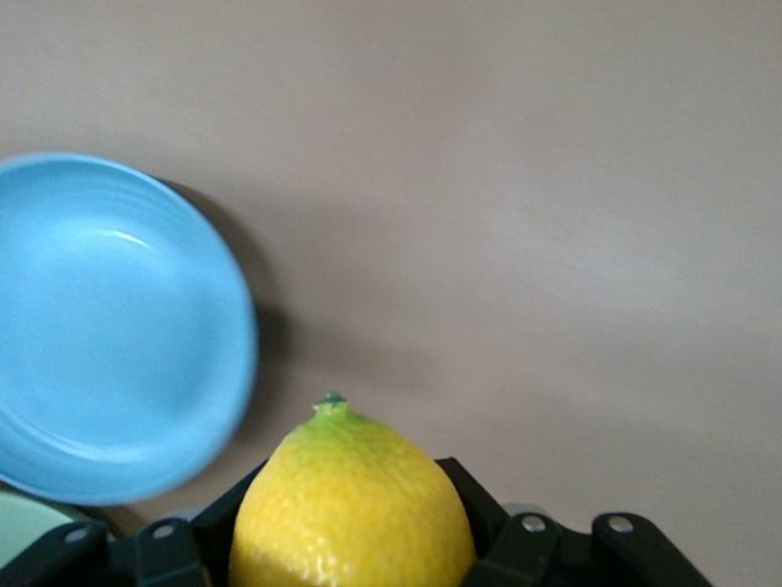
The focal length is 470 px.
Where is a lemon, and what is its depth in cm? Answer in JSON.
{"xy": [348, 506], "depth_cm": 10.0}
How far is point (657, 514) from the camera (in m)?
0.292
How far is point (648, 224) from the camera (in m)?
0.267
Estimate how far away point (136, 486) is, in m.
0.280
